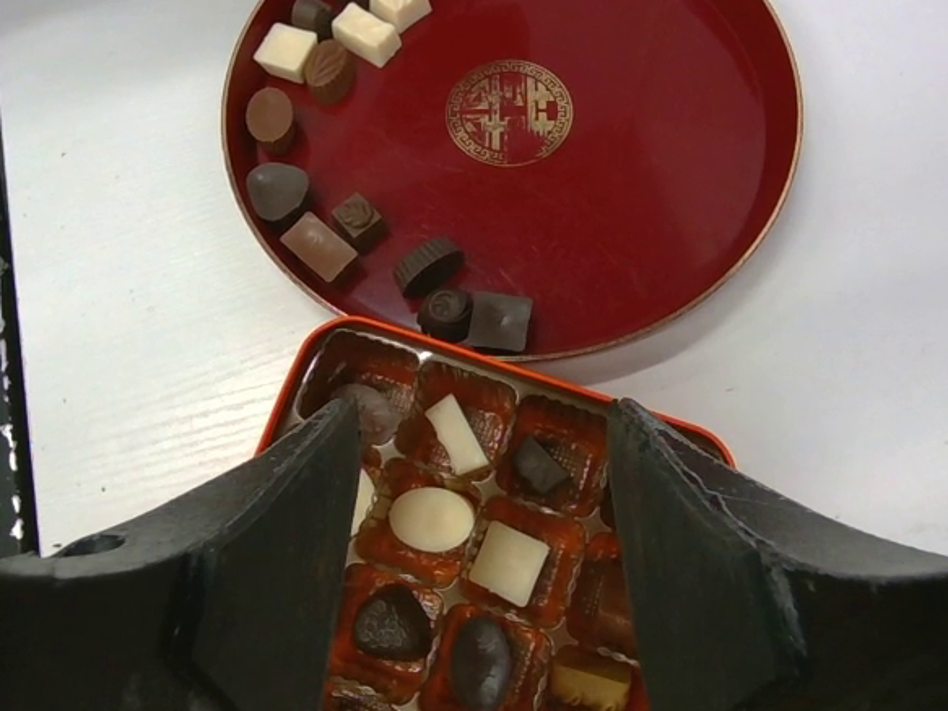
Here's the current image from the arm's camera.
In camera directions, the plate @ x=566, y=134 must be moved to the chocolate @ x=433, y=261 by 0.069 m left, 0.074 m down and 0.049 m back.
To get the plate @ x=566, y=134 to the position of the gold emblem @ x=509, y=106, move it in camera terms 0.031 m left, 0.017 m up and 0.006 m forward.
